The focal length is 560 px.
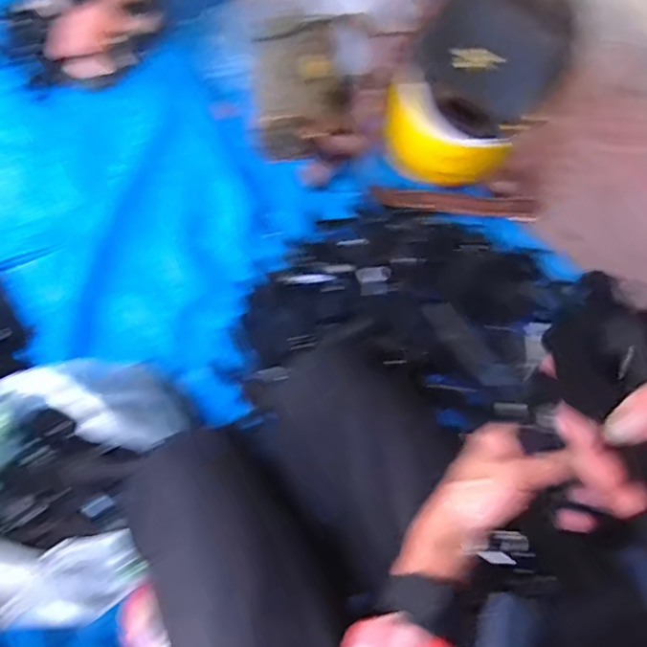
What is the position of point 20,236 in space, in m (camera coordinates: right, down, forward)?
(-0.502, -0.143, 0.927)

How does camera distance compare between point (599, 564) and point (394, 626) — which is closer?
point (394, 626)

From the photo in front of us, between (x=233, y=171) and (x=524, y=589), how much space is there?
0.789m

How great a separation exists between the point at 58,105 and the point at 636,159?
3.408 feet

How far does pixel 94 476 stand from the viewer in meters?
0.717

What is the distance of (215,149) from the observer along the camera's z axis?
0.979m

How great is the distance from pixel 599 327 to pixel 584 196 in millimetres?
820

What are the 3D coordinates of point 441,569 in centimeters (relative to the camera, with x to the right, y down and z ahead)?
(7.6, 15.8, 35.8)

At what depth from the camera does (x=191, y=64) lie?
105.4cm

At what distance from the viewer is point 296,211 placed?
0.932 meters

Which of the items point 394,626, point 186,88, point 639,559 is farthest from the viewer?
point 186,88

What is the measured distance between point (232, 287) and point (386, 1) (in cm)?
56.9

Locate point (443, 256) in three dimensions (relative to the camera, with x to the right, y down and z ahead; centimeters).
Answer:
(18.6, -10.4, 86.6)

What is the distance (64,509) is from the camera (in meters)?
0.682

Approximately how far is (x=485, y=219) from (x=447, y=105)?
0.629 ft

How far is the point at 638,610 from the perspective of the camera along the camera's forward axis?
0.407 metres

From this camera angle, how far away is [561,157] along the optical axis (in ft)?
3.223

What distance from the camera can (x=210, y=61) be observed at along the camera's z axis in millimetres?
1050

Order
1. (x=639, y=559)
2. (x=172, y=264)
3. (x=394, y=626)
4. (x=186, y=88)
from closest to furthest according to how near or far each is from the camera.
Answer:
(x=394, y=626) → (x=639, y=559) → (x=172, y=264) → (x=186, y=88)

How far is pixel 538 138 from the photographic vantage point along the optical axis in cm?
97.5

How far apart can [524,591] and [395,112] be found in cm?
68.0

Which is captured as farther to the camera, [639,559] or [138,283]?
[138,283]
